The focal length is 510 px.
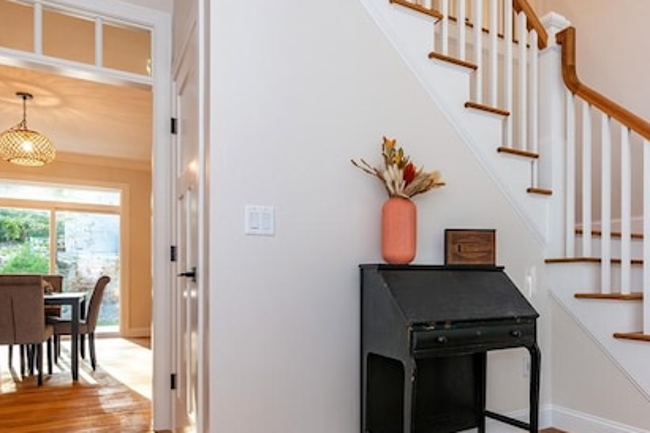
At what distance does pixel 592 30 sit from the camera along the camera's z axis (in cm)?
383

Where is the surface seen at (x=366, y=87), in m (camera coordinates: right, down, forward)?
(0.20, -0.58, 2.36)

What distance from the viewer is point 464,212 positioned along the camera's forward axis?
2536 mm

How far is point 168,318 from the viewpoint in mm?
3033

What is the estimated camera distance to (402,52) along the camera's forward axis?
97.8 inches

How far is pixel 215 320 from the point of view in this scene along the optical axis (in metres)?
1.96

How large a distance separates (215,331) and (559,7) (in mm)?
3857

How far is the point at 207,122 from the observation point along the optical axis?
2110 mm

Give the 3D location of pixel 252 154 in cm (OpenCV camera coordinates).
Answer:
(-28, -24, 209)

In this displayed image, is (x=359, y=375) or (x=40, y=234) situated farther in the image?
(x=40, y=234)

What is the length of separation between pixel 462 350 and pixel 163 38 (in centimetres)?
247

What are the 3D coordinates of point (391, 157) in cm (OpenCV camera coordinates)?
(30, -26, 225)

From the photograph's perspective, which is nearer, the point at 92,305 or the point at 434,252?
the point at 434,252

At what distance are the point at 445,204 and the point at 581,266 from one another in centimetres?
86

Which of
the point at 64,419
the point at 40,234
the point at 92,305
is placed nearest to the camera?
the point at 64,419

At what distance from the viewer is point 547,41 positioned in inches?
115

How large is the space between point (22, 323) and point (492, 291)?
376 cm

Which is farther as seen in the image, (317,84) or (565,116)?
(565,116)

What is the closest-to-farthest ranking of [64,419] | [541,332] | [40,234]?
[541,332], [64,419], [40,234]

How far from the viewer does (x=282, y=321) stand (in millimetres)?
2071

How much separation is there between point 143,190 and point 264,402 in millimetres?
6902

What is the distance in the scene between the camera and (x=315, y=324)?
2.13 m

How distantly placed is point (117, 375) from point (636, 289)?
14.1 ft
